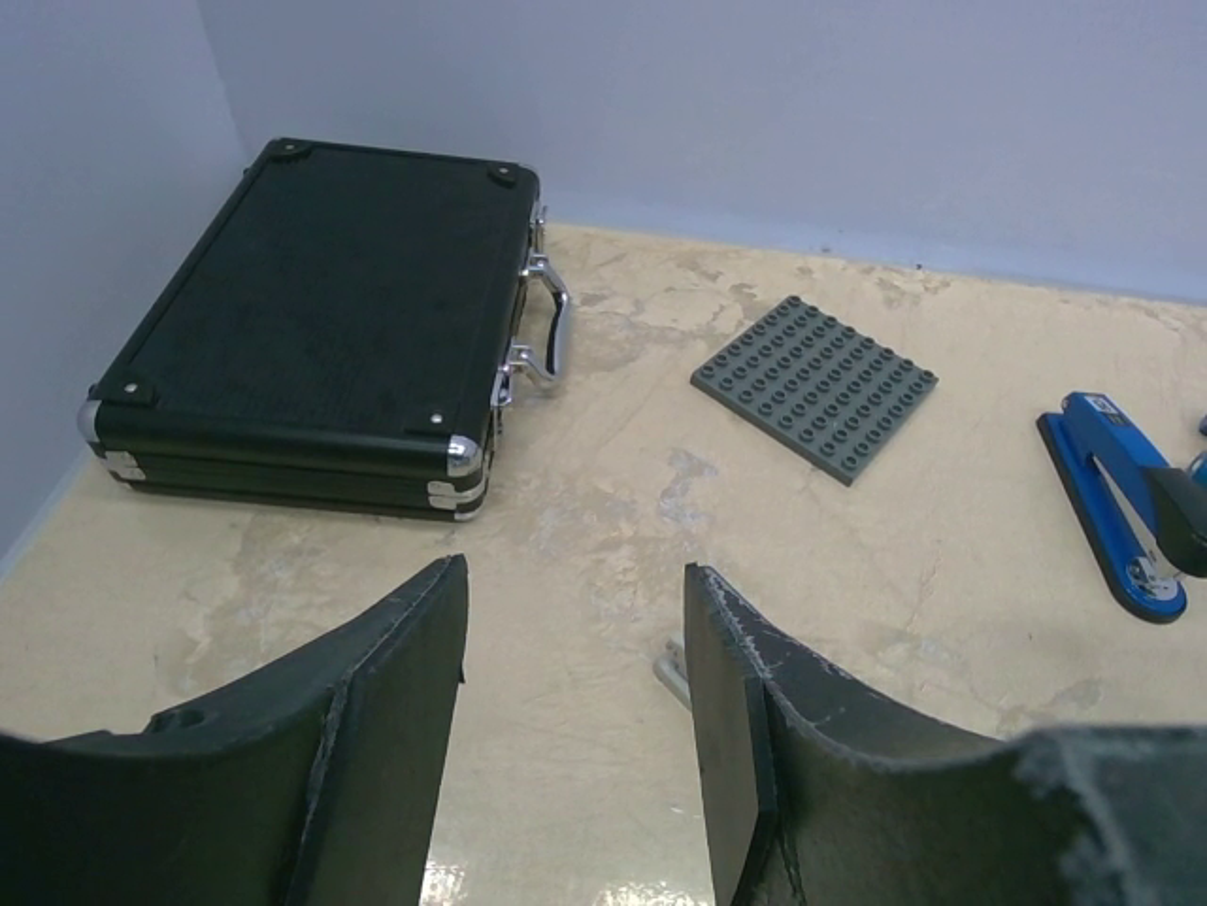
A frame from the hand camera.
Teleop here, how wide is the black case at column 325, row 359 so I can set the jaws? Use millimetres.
239 mm
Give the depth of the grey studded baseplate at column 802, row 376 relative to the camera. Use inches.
19.9 in
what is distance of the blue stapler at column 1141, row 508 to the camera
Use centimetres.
41.2 cm
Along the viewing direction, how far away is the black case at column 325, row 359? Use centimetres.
40.3 cm
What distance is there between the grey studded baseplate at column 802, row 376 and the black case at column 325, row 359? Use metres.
0.306 m
